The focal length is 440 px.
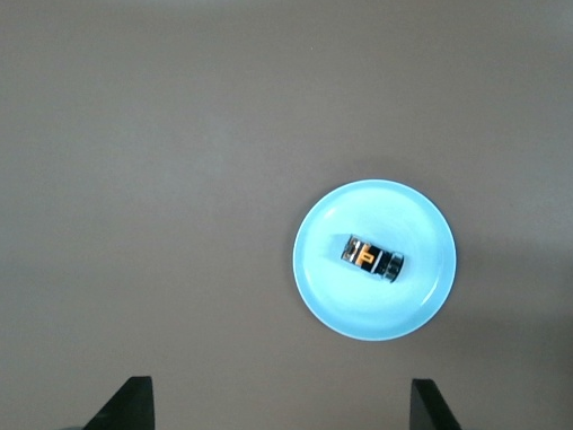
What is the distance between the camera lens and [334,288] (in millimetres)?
516

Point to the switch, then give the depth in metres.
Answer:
(373, 259), 0.476 metres

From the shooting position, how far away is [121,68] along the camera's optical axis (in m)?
0.555

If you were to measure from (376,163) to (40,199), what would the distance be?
1.396ft

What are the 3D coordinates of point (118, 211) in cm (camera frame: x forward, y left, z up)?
(55.8, 20.9, 0.4)

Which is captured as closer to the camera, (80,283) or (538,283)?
(538,283)

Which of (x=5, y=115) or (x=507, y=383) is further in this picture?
(x=5, y=115)

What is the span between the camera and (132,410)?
0.132 meters

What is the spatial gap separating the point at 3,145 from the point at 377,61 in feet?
1.573

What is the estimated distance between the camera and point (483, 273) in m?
0.495

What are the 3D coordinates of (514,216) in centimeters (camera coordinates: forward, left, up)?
(48.9, -26.3, -0.1)

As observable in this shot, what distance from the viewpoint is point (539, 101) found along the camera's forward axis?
0.484m

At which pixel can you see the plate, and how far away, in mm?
(373,310), 510 mm

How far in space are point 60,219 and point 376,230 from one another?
397 mm

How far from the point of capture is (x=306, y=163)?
1.717 ft

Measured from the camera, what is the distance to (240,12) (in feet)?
1.747

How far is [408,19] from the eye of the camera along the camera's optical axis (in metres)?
0.504

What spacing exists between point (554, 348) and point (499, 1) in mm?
402

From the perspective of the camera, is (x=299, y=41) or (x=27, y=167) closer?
(x=299, y=41)
